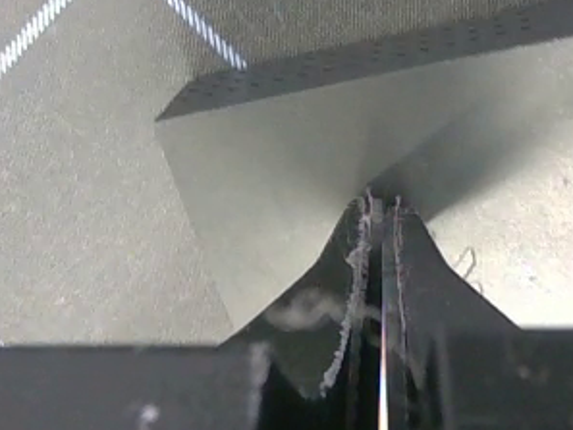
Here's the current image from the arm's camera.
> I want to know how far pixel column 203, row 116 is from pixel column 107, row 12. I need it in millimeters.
39 mm
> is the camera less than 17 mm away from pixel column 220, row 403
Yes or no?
no
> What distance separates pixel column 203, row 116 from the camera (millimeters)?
148 mm
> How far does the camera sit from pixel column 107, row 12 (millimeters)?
168 mm
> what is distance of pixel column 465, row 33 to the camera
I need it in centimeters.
14.5 cm
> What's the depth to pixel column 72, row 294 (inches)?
8.2 in
